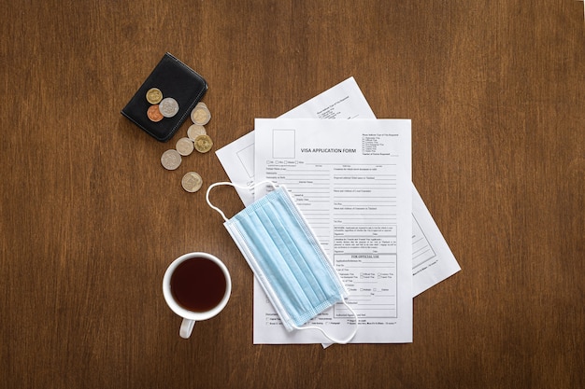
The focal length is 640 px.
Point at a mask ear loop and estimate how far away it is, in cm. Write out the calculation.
Position in the image: (235, 186)
Endpoints: (206, 201), (271, 181)
Size in the image = sqrt((271 - 206)^2 + (201 - 181)^2) = 68 px
Actual size ≈ 9.0 cm
Distance = focal length * actual size / size in the image = 640 * 9.0 / 68 = 84.7 cm
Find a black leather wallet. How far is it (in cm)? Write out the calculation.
Position in the image: (169, 87)
Endpoints: (142, 129), (190, 68)
Size in the image = sqrt((190 - 142)^2 + (129 - 68)^2) = 78 px
Actual size ≈ 10.0 cm
Distance = focal length * actual size / size in the image = 640 * 10.0 / 78 = 82.1 cm
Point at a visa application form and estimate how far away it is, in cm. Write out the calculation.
Position in the image: (350, 107)
Endpoints: (249, 131), (459, 268)
Size in the image = sqrt((459 - 249)^2 + (268 - 131)^2) = 251 px
Actual size ≈ 33.3 cm
Distance = focal length * actual size / size in the image = 640 * 33.3 / 251 = 84.9 cm
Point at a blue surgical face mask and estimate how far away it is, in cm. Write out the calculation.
Position in the image: (286, 258)
Endpoints: (232, 184), (342, 342)
Size in the image = sqrt((342 - 232)^2 + (342 - 184)^2) = 193 px
Actual size ≈ 25.7 cm
Distance = focal length * actual size / size in the image = 640 * 25.7 / 193 = 85.2 cm
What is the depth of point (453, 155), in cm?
86.2
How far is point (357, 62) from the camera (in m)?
0.85
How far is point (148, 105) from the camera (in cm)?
83.7
